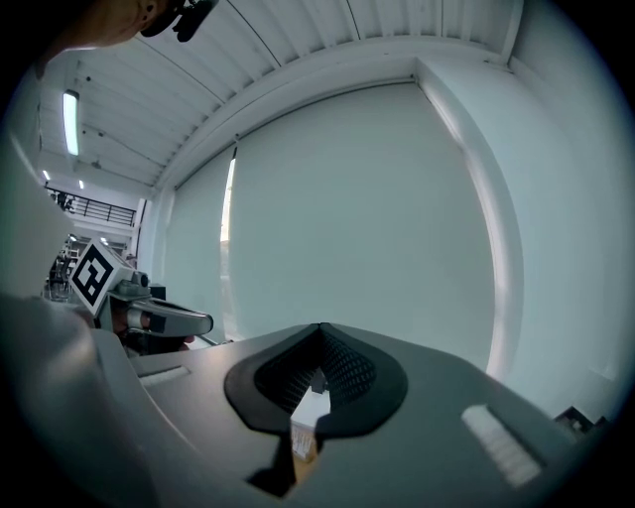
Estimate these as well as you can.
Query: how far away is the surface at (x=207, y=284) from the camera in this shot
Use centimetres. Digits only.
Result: 119.2
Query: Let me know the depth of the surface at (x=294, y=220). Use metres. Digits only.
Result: 0.876
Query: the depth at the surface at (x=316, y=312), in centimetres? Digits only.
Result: 76.3
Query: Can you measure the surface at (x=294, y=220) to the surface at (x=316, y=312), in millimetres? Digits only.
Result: 535
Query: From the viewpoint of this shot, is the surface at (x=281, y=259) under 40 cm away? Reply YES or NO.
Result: NO
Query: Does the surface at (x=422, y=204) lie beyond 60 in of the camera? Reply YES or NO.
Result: NO
